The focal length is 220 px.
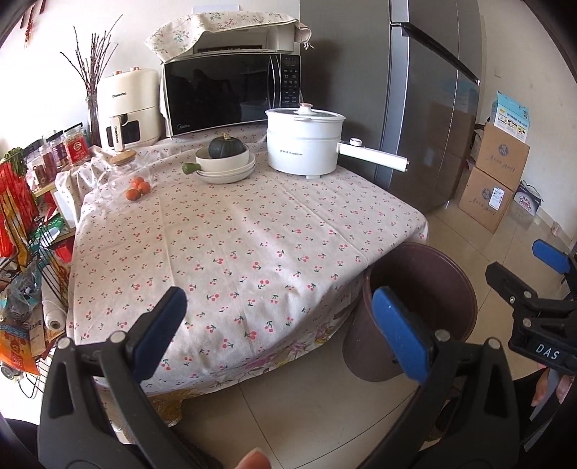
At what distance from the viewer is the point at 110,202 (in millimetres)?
510

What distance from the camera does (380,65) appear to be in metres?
0.503

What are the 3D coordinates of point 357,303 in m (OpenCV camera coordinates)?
(0.169, 0.163, 0.435)

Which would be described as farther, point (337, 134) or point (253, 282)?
point (337, 134)

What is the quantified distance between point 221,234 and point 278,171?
304 millimetres

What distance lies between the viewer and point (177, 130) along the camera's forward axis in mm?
577

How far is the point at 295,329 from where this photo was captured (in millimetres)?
296

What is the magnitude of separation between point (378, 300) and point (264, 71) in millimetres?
729

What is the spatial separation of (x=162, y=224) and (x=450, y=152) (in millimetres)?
1191

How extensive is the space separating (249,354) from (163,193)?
47.1 cm

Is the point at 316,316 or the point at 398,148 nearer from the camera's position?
the point at 316,316

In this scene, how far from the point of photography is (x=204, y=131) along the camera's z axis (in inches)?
25.92

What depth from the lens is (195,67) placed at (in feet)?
1.603

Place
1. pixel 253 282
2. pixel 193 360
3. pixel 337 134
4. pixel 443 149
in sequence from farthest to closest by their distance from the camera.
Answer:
pixel 443 149, pixel 337 134, pixel 253 282, pixel 193 360

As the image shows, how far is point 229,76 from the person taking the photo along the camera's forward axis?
21.76 inches

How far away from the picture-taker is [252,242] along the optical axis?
1.304 ft

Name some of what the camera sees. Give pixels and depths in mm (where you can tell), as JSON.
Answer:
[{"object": "green squash", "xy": [226, 147], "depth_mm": 546}, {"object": "cherry-print cloth", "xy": [234, 245], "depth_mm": 389}, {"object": "microwave", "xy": [231, 94], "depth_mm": 594}, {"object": "wire rack", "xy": [25, 253]}, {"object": "air fryer", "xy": [128, 108], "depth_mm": 520}, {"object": "white electric pot", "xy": [307, 144], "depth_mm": 546}]

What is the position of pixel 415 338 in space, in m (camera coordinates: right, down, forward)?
(0.052, 0.042, 0.065)
